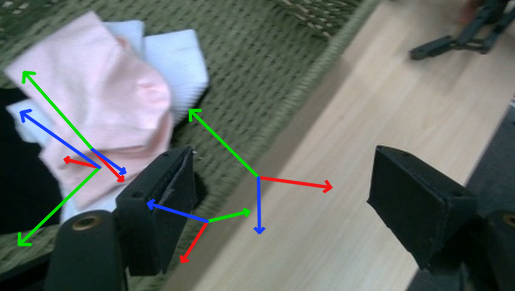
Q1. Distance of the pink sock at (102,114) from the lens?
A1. Roughly 18.3 centimeters from the viewpoint.

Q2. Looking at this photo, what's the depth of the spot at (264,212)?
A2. Roughly 24.6 centimeters.

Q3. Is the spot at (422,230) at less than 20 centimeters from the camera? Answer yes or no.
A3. yes

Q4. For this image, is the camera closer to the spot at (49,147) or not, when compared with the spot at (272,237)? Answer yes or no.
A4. yes

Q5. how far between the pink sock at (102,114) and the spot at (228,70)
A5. About 12.7 centimeters apart.

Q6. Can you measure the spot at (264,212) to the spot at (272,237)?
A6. Best guess: 2.4 centimeters.

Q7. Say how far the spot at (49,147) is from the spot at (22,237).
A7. It comes to 7.8 centimeters.

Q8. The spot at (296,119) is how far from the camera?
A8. I'd say 27.1 centimeters.

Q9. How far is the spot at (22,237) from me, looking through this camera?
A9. I'd say 20.8 centimeters.

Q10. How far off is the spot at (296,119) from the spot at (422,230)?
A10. 20.4 centimeters

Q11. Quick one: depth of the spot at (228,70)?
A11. Somewhere near 26.6 centimeters.

